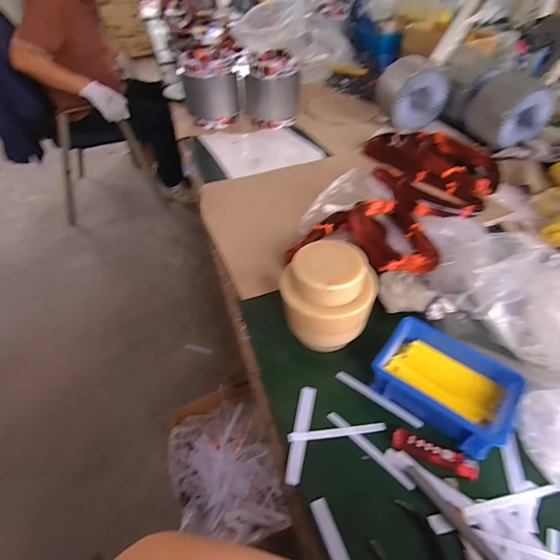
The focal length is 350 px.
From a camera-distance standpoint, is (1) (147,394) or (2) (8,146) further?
(2) (8,146)

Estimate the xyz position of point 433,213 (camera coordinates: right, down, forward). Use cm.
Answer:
(29.2, -12.7, 66.7)

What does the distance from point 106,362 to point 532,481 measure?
1.383 metres

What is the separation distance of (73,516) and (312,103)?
4.843 ft

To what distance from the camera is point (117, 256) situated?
1855 millimetres

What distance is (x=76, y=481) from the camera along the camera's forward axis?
1136mm

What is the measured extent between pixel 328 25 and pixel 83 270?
59.35 inches

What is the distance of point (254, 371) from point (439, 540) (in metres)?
0.259

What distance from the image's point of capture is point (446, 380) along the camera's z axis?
1.359 ft

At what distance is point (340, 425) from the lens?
16.04 inches

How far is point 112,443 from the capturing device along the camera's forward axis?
3.933 ft

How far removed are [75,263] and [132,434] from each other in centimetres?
97.5

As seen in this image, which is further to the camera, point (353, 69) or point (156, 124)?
point (156, 124)

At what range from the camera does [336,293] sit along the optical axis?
1.289 feet

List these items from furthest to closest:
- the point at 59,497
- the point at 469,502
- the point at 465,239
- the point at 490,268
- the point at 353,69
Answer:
the point at 353,69 → the point at 59,497 → the point at 465,239 → the point at 490,268 → the point at 469,502

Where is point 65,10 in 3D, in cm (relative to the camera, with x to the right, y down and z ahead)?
(-89.4, -112.2, 146.6)

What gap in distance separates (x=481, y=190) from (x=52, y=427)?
1496mm

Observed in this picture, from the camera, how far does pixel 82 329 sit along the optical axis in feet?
4.840

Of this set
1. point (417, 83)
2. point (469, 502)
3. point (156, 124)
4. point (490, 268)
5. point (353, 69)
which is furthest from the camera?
point (156, 124)

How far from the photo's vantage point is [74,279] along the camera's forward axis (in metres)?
1.674

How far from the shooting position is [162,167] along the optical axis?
216.5cm

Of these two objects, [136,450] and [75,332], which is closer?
[136,450]

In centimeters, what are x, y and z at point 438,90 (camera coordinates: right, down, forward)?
(41.7, -50.1, 92.8)
